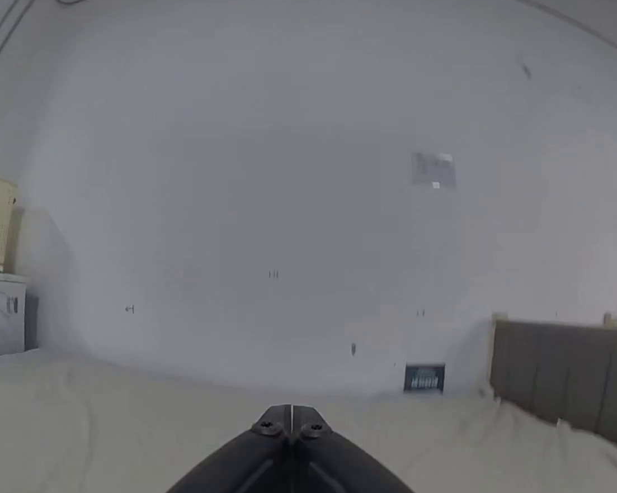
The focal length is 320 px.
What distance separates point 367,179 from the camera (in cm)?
134.7

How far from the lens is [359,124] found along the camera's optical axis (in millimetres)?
1397

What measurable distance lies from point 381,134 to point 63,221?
164.9cm

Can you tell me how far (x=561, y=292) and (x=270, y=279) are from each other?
1.420 meters

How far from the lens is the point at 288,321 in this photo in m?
1.235

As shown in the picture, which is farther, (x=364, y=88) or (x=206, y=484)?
(x=364, y=88)

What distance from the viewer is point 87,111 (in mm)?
1449

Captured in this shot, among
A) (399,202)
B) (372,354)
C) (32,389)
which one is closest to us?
(32,389)

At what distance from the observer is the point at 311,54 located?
147.7 centimetres

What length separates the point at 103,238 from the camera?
1.308 m

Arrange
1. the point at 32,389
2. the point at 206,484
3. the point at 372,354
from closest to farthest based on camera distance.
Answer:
the point at 206,484, the point at 32,389, the point at 372,354

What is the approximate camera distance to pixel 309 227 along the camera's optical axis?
1308 mm

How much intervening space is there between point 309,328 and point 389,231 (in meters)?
0.518

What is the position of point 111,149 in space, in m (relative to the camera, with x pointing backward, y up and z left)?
(-1.394, 0.521, 1.007)

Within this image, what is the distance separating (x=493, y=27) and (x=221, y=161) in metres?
1.960

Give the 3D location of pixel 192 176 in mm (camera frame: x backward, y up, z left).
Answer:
(-1355, 323, 521)

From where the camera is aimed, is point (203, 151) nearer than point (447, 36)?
Yes

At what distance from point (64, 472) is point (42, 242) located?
1459mm

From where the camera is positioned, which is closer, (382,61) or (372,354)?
(372,354)

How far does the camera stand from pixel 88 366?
3.259ft

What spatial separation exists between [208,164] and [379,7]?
4.634 feet

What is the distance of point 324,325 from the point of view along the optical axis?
48.56 inches

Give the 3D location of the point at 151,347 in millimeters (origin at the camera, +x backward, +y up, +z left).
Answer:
(-1214, -430, 678)
